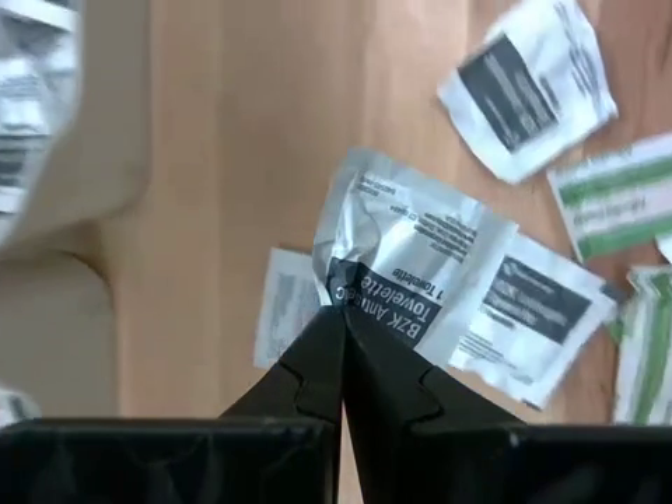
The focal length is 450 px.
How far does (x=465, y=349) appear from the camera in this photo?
0.581 ft

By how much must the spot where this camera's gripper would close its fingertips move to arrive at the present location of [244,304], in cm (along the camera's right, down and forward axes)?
(-4.0, 0.1, 7.0)

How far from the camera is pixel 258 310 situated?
18.0 cm

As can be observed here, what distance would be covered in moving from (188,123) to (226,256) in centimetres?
5.4

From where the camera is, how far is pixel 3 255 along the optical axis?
13.4cm

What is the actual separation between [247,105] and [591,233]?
136 millimetres

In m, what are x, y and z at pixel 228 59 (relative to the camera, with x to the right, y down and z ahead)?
(-0.041, -0.073, 0.169)

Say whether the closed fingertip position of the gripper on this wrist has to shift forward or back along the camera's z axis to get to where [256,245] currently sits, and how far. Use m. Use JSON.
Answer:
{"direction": "forward", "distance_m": 0.067}

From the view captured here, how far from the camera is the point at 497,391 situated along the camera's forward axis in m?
0.179

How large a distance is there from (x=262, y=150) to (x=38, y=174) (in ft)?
0.251

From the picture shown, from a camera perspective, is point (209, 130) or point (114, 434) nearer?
point (114, 434)

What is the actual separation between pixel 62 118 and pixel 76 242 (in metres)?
0.050

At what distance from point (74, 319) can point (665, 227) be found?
0.702 feet

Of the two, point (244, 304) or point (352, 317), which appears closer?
point (352, 317)

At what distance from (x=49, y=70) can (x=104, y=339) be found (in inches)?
4.02

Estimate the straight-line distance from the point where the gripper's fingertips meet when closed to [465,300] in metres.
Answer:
0.080

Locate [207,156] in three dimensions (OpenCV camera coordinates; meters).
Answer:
(-0.050, -0.037, 0.173)

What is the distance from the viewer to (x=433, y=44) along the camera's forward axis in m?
0.167

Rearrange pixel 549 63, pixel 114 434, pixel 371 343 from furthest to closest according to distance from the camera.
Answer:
pixel 549 63 > pixel 371 343 > pixel 114 434

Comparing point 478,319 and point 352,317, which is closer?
point 352,317

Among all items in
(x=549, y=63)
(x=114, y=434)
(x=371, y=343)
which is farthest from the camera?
(x=549, y=63)

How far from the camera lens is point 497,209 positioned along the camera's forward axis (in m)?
0.173

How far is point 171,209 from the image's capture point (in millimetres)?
176

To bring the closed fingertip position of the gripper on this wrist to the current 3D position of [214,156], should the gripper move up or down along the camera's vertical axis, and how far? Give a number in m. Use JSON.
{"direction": "up", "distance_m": 0.057}

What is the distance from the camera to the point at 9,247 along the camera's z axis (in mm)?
132

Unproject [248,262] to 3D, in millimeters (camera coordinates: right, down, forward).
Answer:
(-35, 4, 178)

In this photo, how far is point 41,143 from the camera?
159mm
